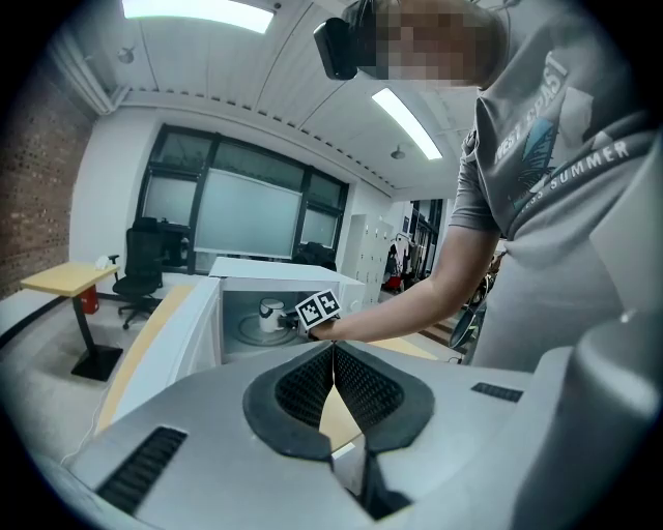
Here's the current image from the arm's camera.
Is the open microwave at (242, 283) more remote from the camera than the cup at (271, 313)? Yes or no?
no

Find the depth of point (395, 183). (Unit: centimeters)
325.4 centimeters

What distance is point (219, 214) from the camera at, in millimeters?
2038 millimeters

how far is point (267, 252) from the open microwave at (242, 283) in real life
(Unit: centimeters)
247.6 centimeters

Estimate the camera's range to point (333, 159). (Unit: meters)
2.445 meters

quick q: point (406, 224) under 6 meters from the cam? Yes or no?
yes

